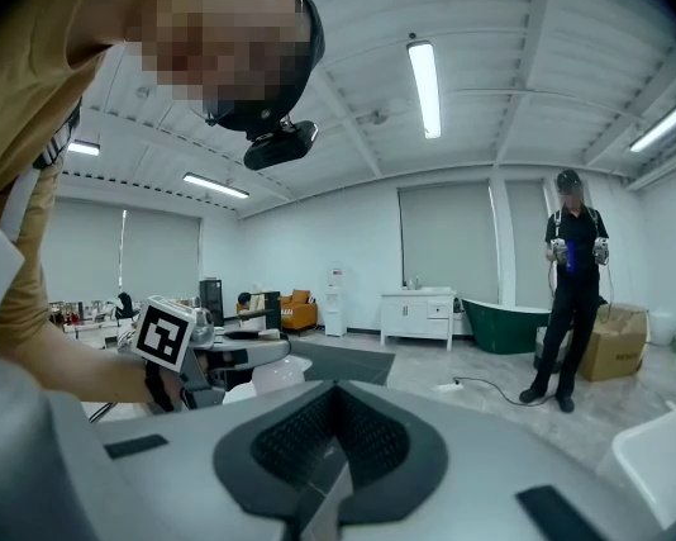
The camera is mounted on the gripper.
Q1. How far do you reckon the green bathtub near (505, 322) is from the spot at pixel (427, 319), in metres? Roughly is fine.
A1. About 0.96 metres, straight-line.

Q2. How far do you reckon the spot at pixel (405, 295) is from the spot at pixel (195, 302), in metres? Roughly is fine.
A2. About 4.17 metres, straight-line.

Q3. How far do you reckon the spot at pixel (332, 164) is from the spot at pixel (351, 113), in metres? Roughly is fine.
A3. About 1.14 metres, straight-line.

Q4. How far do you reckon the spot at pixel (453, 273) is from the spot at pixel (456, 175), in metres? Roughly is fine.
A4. About 1.56 metres, straight-line.

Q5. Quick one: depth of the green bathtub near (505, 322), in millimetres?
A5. 1758 millimetres or so.

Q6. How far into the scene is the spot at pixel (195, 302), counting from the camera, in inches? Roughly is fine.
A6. Approximately 140 inches.

